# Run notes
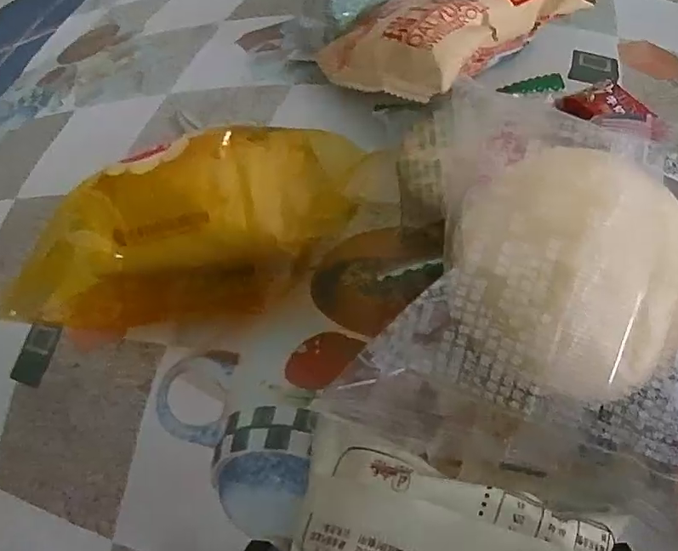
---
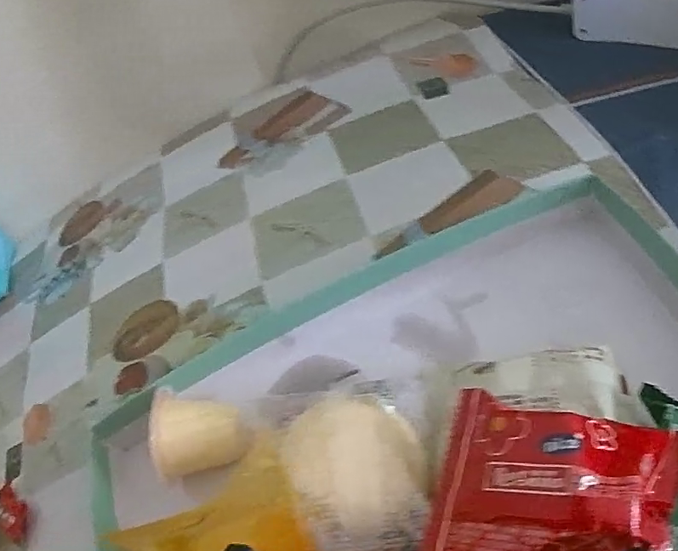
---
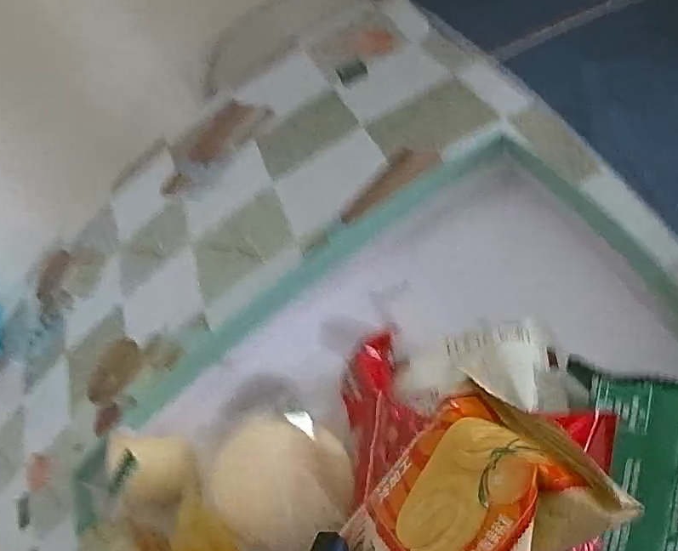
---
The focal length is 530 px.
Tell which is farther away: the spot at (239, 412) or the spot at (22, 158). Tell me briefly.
The spot at (22, 158), it's more distant.

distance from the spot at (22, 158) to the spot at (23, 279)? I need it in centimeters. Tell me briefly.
12.8 cm or so.

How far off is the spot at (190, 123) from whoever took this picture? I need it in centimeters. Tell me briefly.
It's 41.8 cm away.

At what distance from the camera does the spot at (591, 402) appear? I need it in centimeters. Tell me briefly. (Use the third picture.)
The depth is 15.3 cm.

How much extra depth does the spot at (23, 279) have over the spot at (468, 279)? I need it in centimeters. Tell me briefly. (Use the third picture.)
My estimate is 23.5 cm.

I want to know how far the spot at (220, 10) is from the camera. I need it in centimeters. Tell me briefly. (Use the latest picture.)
Close to 39.0 cm.

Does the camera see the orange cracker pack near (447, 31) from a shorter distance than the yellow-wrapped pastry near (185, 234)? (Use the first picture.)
no

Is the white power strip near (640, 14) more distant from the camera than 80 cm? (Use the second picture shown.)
no

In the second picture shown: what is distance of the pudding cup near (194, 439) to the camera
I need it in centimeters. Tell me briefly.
The camera is 21.5 cm from the pudding cup near (194, 439).

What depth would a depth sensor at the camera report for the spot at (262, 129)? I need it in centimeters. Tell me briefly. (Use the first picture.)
13.5 cm or so.

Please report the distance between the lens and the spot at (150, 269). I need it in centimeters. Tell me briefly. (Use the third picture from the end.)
The spot at (150, 269) sits about 13.9 cm away.

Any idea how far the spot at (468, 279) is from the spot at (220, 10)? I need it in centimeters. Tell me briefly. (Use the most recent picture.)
The distance is about 32.0 cm.

